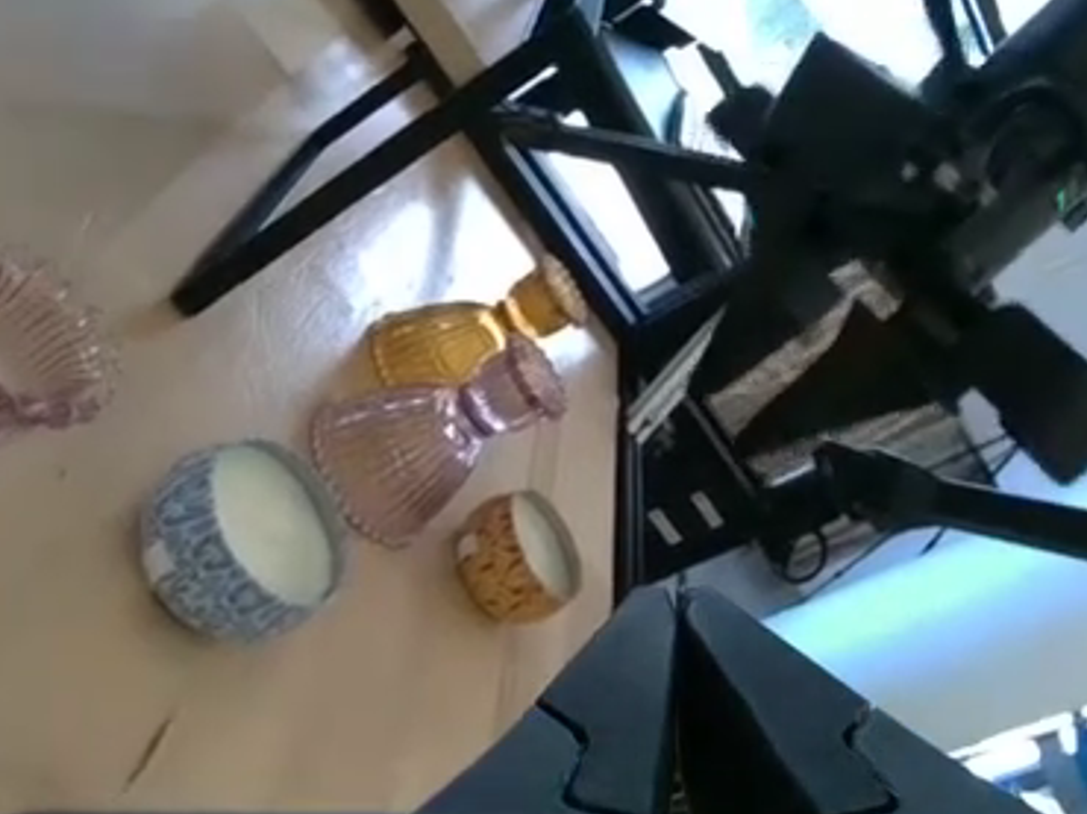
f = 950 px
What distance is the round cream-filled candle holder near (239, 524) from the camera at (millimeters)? 279 millimeters.
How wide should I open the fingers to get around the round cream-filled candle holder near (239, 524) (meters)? 0.059 meters.
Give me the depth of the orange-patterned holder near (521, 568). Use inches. 16.6 inches.
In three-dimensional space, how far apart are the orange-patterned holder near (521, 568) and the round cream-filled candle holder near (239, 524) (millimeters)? 163 millimeters.
